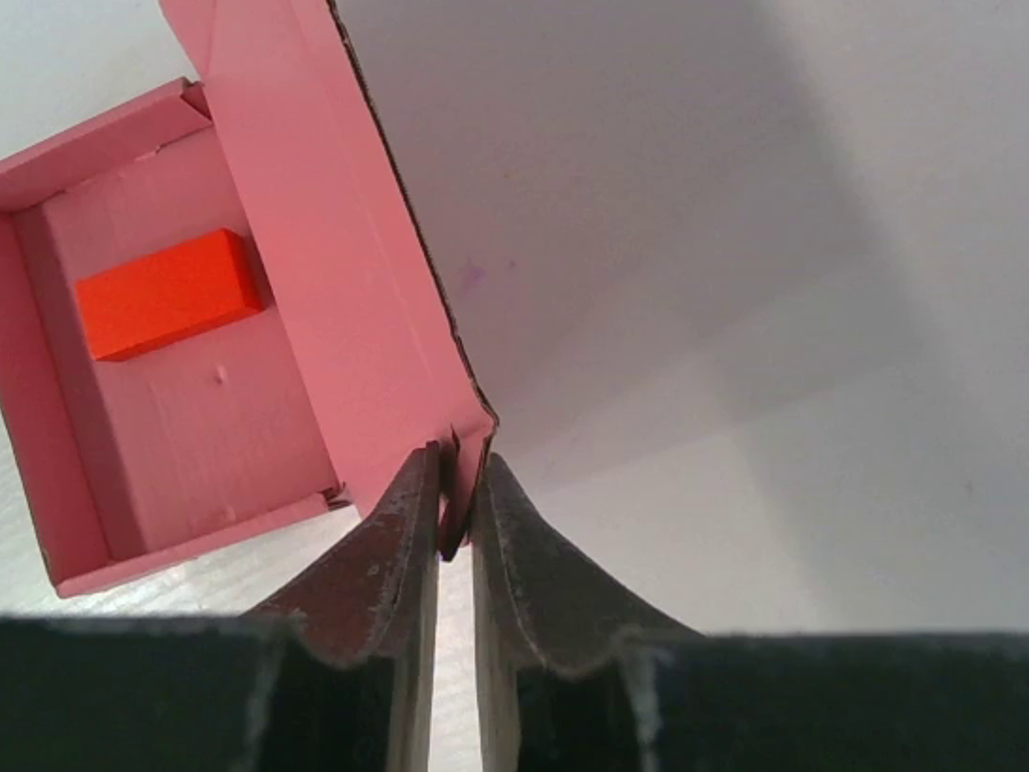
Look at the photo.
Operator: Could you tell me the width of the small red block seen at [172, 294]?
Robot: Approximately 0.025 metres.
